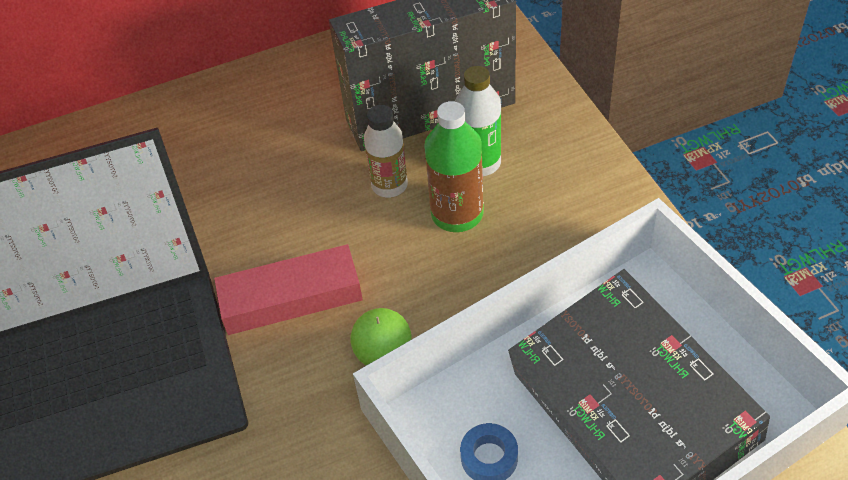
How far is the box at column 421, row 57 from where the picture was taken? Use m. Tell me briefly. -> Depth: 1.23 m.
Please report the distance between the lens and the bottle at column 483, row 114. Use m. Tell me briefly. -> Around 1.19 m.
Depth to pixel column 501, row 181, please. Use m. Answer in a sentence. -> Pixel column 501, row 181 sits about 1.27 m away.
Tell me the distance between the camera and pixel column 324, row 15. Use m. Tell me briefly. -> 1.45 m or so.
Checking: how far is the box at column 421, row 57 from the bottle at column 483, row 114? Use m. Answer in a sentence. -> That's roughly 0.11 m.
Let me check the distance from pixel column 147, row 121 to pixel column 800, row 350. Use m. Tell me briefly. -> Close to 0.88 m.
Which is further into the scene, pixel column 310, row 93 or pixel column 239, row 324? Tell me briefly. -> Looks like pixel column 310, row 93.
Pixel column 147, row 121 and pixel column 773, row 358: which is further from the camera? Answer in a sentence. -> The farther one is pixel column 147, row 121.
